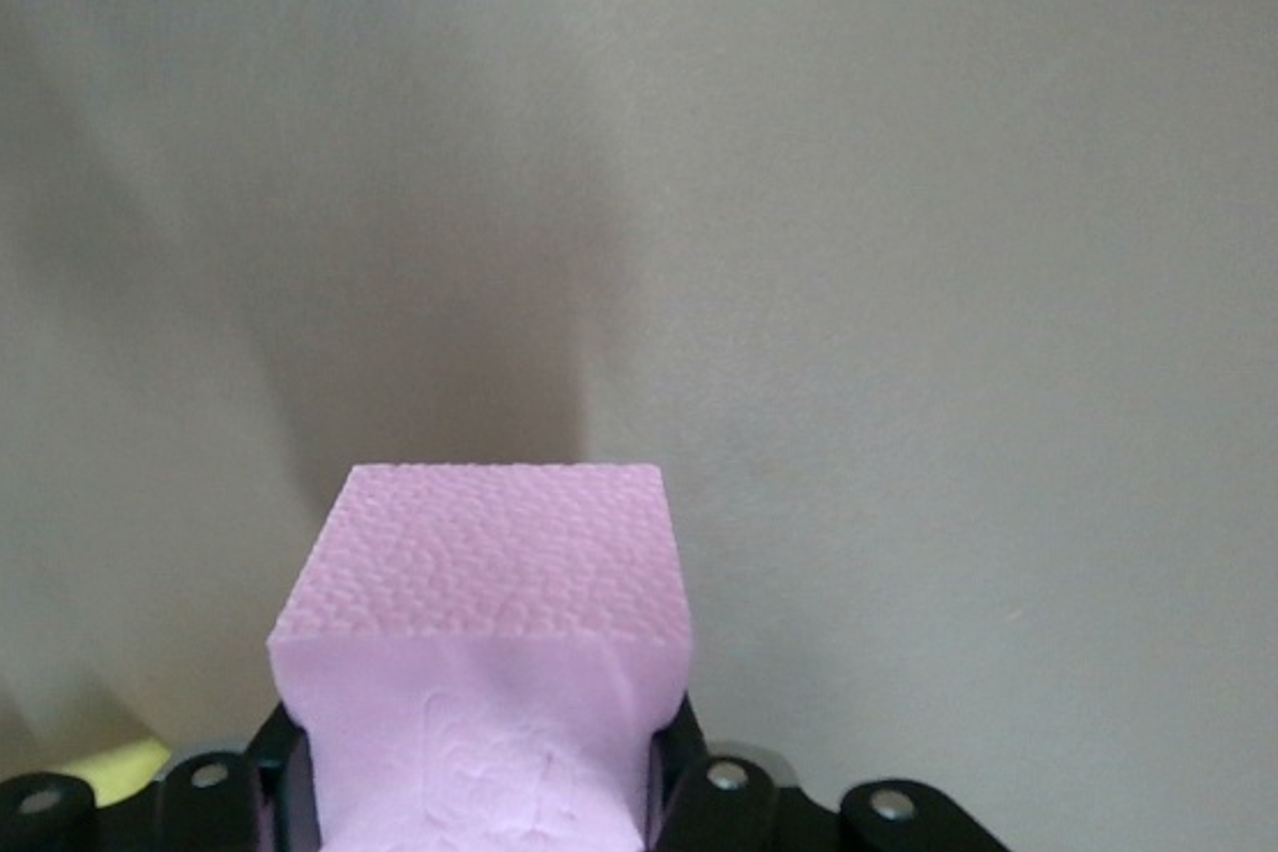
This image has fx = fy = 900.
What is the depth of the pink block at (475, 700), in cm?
13.0
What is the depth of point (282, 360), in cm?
22.3
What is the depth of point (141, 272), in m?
0.217
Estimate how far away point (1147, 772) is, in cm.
25.5
